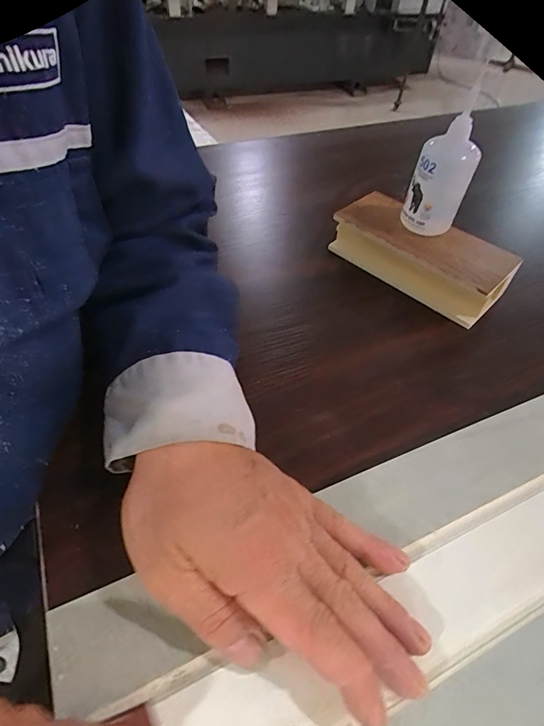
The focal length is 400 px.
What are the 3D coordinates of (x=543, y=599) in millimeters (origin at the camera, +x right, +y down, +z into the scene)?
(153, 133, 228)

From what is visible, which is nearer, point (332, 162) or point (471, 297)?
point (471, 297)

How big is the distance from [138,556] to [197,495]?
0.126 feet

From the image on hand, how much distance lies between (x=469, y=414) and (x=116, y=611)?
263 millimetres

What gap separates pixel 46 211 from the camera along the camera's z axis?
0.616 feet

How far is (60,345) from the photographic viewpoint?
0.228 metres

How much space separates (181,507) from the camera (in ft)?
0.609

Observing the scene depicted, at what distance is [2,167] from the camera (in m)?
0.167

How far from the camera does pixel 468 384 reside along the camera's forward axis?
32.2cm

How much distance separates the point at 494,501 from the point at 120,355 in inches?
10.04

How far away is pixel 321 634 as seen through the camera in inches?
6.90

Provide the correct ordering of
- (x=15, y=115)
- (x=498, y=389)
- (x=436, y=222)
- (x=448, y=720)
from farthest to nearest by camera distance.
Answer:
1. (x=436, y=222)
2. (x=498, y=389)
3. (x=448, y=720)
4. (x=15, y=115)

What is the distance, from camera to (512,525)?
255mm

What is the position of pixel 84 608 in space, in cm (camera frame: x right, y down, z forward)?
(-9.7, 12.7, 21.0)

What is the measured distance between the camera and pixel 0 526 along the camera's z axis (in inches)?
9.06

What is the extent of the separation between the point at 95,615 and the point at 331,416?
18.3cm

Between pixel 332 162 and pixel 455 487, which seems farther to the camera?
pixel 332 162

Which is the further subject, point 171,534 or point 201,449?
point 201,449

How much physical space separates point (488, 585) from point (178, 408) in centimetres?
20.2

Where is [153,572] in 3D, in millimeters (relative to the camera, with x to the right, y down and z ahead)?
(-53, 94, 181)

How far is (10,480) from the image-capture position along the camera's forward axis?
222 millimetres

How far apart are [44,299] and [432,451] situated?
25.7cm

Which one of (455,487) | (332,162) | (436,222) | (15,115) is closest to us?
(15,115)
